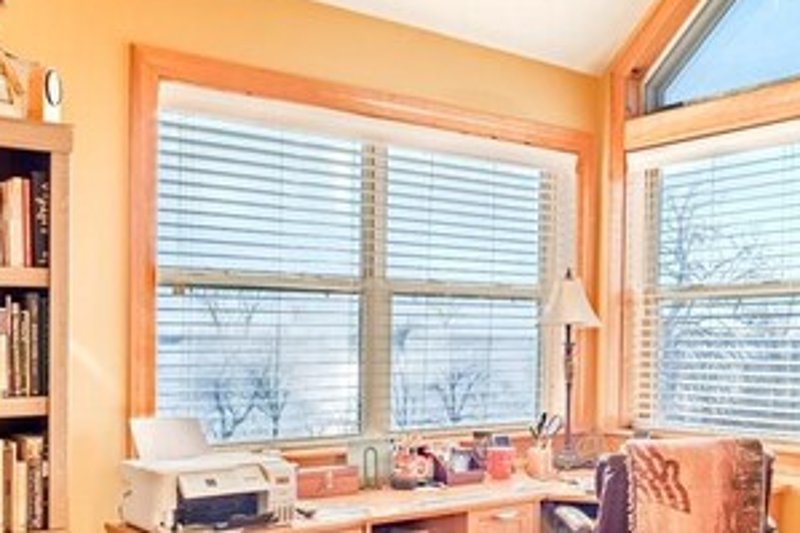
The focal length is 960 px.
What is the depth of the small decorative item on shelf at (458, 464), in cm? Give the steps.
Edge pixels: (433, 464), (484, 465)
True size ≈ 19.1 cm
Apparent size = √((484 − 433)² + (465 − 464)²) = 51 px
Distance from the camera = focal length × true size / apparent size = 960 × 19.1 / 51 = 359.5 cm
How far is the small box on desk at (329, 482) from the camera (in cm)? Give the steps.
Edge pixels: (296, 483), (362, 479)
True size ≈ 22.6 cm
Apparent size = √((362 − 296)² + (483 − 479)²) = 66 px
Distance from the camera = focal length × true size / apparent size = 960 × 22.6 / 66 = 328.7 cm
